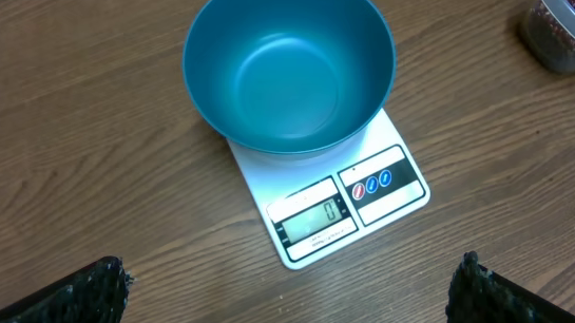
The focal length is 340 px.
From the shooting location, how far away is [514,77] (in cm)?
37.3

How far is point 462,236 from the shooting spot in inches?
12.69

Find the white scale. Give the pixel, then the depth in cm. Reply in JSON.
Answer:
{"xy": [340, 210], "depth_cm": 31.5}

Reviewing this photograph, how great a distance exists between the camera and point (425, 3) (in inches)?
16.04

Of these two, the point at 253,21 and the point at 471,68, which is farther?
the point at 471,68

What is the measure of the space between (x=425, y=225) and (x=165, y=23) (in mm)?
367

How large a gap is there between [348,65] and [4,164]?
36.6cm

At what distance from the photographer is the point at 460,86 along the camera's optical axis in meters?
0.372

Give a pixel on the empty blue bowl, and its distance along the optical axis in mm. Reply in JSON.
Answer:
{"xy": [287, 61], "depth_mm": 336}

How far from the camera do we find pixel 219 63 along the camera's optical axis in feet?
1.030

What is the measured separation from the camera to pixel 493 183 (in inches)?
13.28

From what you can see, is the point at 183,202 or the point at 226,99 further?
the point at 183,202

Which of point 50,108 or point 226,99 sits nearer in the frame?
point 226,99

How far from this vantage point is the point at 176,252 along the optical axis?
325mm

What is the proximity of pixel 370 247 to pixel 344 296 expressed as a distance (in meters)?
0.050

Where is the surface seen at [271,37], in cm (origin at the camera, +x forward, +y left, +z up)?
(33.6, 1.5, 12.2)

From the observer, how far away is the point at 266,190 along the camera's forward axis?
0.318 m

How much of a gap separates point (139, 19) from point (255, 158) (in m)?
0.239

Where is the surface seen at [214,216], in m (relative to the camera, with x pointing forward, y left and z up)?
(0.334, 0.070, -0.054)
